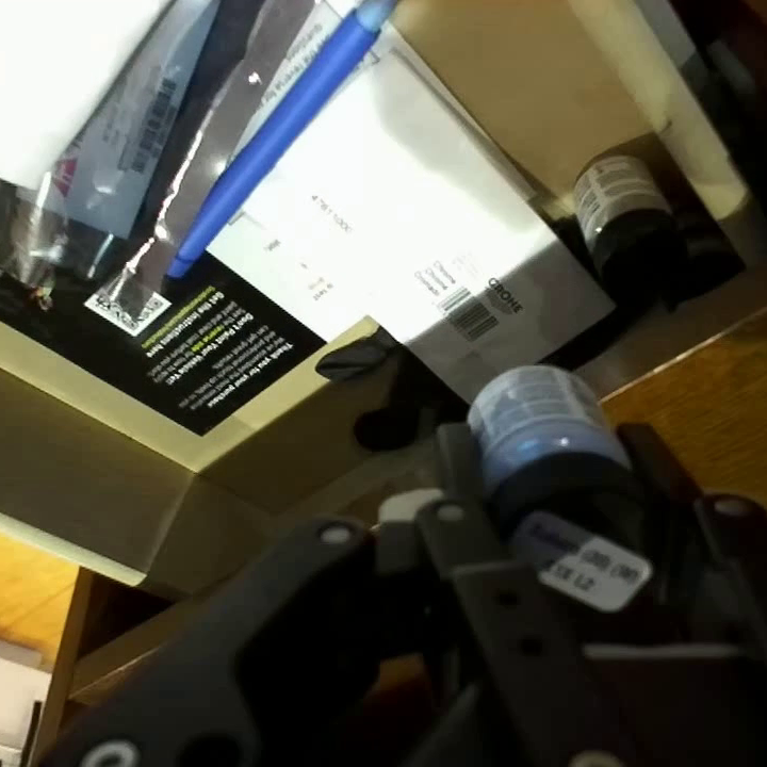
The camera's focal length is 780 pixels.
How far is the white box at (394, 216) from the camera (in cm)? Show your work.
Actual size ≈ 14.2 cm
Edges: (297, 137), (559, 350)
Size in pixels = sqrt((559 - 297)^2 + (350 - 137)^2) = 338 px
Depth = focal length * actual size / size in pixels = 780 * 14.2 / 338 = 32.8 cm
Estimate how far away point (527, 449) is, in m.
0.148
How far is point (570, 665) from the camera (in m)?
0.084
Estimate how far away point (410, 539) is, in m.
0.125
